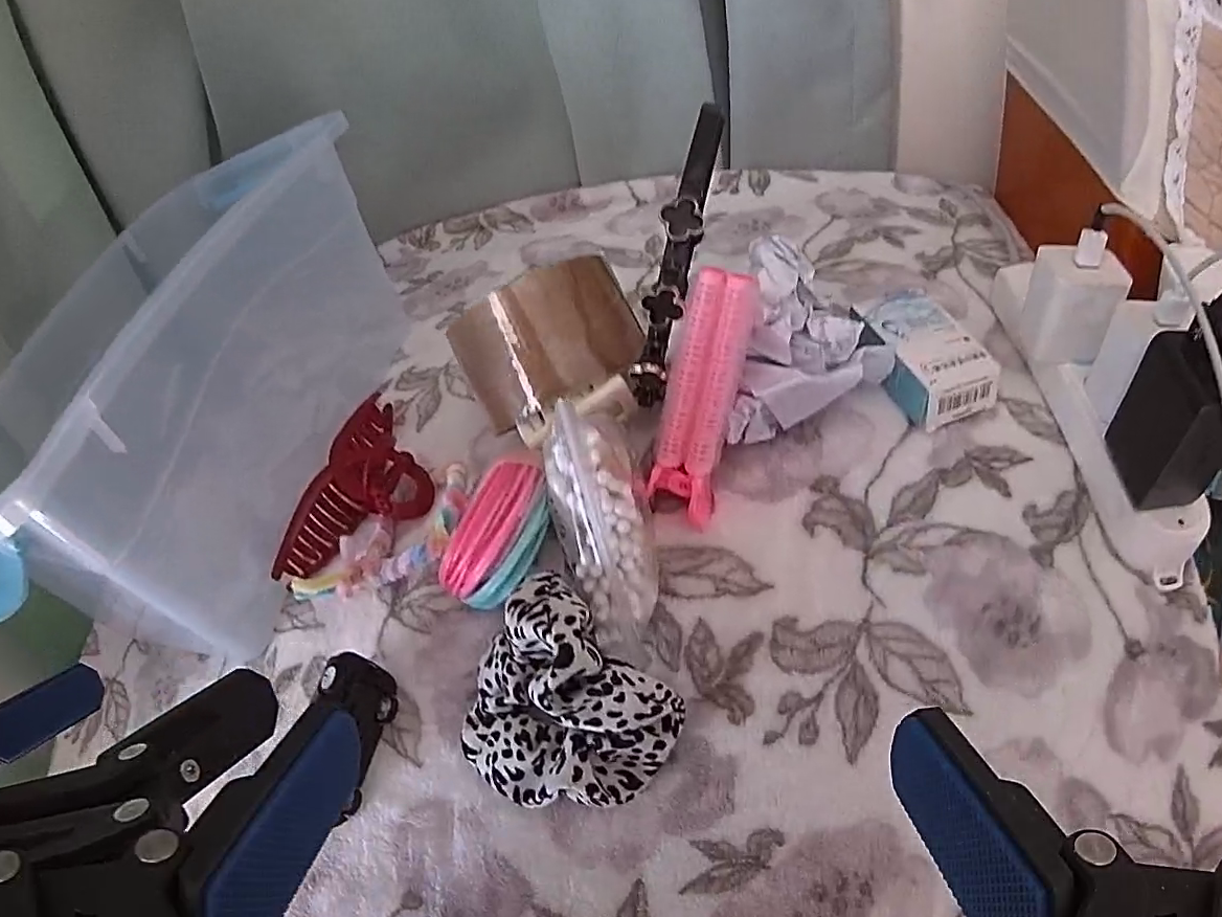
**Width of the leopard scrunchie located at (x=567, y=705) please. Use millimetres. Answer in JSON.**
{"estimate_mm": 77}

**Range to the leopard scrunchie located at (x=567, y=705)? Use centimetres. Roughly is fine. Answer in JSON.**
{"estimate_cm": 20}

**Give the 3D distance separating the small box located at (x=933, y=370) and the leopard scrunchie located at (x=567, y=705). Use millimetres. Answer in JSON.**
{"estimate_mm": 212}

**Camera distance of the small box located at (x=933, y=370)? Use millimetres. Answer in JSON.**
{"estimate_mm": 261}

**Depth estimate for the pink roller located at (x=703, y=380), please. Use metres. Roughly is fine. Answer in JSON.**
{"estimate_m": 0.24}

